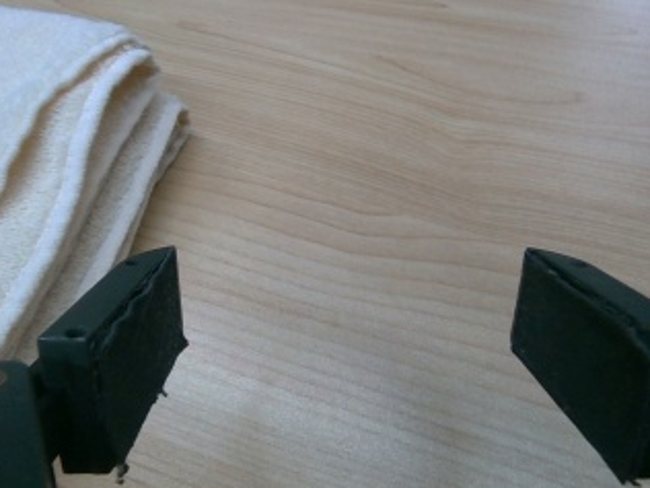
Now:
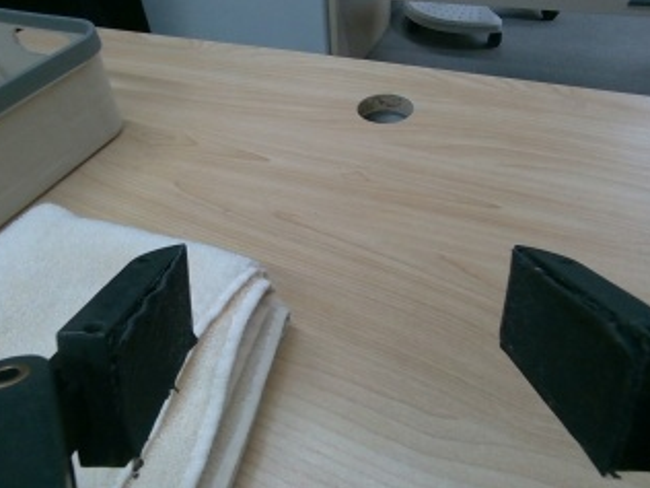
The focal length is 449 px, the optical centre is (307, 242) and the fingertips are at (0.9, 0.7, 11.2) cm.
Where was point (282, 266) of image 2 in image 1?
[186, 76]
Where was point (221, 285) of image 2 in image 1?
[78, 49]
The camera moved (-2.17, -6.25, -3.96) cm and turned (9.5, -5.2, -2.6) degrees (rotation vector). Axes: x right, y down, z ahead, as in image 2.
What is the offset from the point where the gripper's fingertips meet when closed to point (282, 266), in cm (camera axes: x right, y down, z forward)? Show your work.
Match in image 1: (186, 76)
Lens distortion: small
With the camera's turn undone = (186, 76) rotated by (-9.5, 5.2, 2.6) degrees = (239, 155)
Disparity in y = 155 − 266 = -111 px
Pixels from centre = 155 − 242 = -87 px
Depth = (focal length × move down − pixels from centre × move ahead) ÷ disparity = (449 × (-6.25) − (-87) × (-3.96)) ÷ (-111) = (-2806.25 − 344.52) ÷ (-111) = -3150.77 ÷ (-111) = 28.4 cm
Right of the camera = (x − centre x) × depth ÷ focal length = (282 − 307) × 28.4 ÷ 449 = -1.6 cm
Down from the camera = (y − centre y) × depth ÷ focal length = (266 − 242) × 28.4 ÷ 449 = 1.5 cm
From the fingertips = (right, down, depth) − fingertips = (-1.6, 1.5, 28.4) − (0.9, 0.7, 11.2) = (-2.5, 0.8, 17.2) cm
Would the fingertips close on that exact spot? no
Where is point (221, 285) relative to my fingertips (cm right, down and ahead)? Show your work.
Match in image 1: (78, 49)
Lens distortion: small
With the camera's turn undone = (78, 49) rotated by (-9.5, 5.2, 2.6) degrees = (144, 129)
Disparity in y = 129 − 285 = -156 px
Pixels from centre = 129 − 242 = -113 px
Depth = (focal length × move down − pixels from centre × move ahead) ÷ disparity = (449 × (-6.25) − (-113) × (-3.96)) ÷ (-156) = (-2806.25 − 447.48) ÷ (-156) = -3253.73 ÷ (-156) = 20.9 cm
Right of the camera = (x − centre x) × depth ÷ focal length = (221 − 307) × 20.9 ÷ 449 = -4.0 cm
Down from the camera = (y − centre y) × depth ÷ focal length = (285 − 242) × 20.9 ÷ 449 = 2.0 cm
From the fingertips = (right, down, depth) − fingertips = (-4.0, 2.0, 20.9) − (0.9, 0.7, 11.2) = (-4.9, 1.3, 9.7) cm
Would the fingertips close on that exact spot? no
